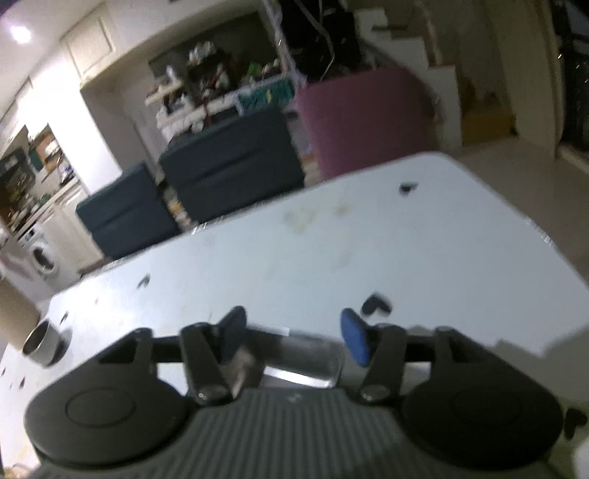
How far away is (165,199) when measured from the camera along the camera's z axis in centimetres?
83.4

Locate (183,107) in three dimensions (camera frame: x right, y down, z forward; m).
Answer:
(-0.833, -1.055, 1.680)

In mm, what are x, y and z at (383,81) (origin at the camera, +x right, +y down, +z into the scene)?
(538, -1066, 1409)

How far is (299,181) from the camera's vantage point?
804 millimetres

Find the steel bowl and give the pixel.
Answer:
(302, 355)

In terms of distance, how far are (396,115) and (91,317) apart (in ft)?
6.064

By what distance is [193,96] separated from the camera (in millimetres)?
1661

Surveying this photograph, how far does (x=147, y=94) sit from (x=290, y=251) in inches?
94.59

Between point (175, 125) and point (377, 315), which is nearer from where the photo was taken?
point (377, 315)

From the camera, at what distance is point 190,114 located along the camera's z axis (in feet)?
5.610

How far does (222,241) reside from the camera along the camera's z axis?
0.405 meters

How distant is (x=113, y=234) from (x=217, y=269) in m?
0.761

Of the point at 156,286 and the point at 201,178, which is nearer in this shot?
the point at 156,286

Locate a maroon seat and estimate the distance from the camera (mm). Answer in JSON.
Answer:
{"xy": [364, 118], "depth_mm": 1511}

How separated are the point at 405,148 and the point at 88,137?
7.857ft

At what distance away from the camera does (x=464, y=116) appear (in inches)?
70.82

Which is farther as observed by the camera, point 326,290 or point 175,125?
point 175,125

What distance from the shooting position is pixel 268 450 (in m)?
0.039

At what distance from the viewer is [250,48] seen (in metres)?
1.656

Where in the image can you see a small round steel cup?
(44, 342)
